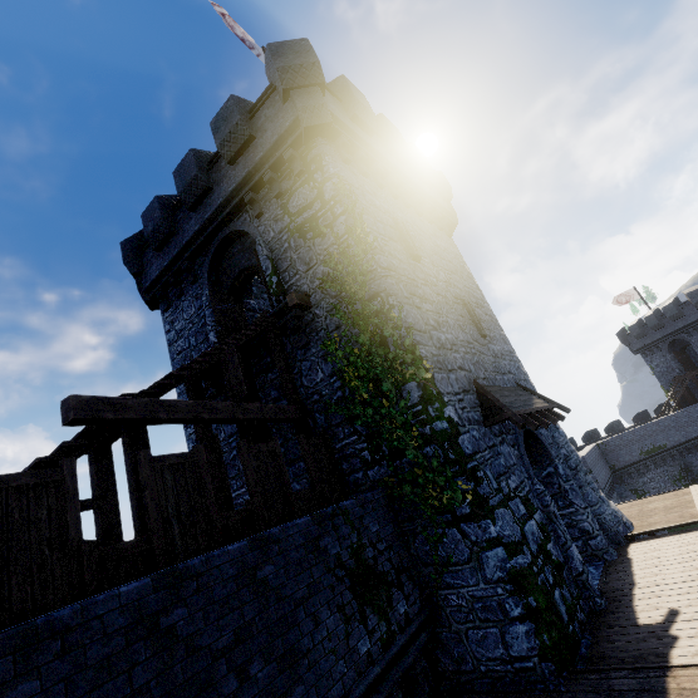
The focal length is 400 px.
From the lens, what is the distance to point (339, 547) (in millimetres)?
7369

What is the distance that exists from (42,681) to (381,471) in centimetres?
714

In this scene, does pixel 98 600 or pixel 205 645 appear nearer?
pixel 98 600

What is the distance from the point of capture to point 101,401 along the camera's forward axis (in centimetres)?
603

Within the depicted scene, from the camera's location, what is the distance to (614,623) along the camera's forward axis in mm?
8970

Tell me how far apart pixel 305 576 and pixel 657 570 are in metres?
9.68

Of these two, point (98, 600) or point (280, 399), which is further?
point (280, 399)

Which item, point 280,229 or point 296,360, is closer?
point 296,360

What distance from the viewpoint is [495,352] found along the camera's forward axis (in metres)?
14.8

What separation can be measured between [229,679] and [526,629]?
18.7 ft

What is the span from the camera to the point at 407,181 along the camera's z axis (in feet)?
51.9

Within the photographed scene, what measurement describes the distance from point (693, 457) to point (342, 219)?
1772 inches

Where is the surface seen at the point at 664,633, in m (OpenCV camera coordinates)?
(5.86, 5.28, 8.01)

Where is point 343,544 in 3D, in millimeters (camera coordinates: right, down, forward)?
(-127, 3547, 7498)

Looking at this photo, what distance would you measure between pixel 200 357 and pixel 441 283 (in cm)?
849

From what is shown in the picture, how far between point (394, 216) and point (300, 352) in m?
5.79

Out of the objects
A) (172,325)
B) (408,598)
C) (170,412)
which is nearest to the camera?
(170,412)

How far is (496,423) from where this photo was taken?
10173 mm

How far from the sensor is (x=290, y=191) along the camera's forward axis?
40.2 ft

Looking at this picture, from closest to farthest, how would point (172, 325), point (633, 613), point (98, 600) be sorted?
1. point (98, 600)
2. point (633, 613)
3. point (172, 325)

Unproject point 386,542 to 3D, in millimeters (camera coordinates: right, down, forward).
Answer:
(746, 4022, 8604)

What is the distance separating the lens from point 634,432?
3980 cm

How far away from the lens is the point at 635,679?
683 cm
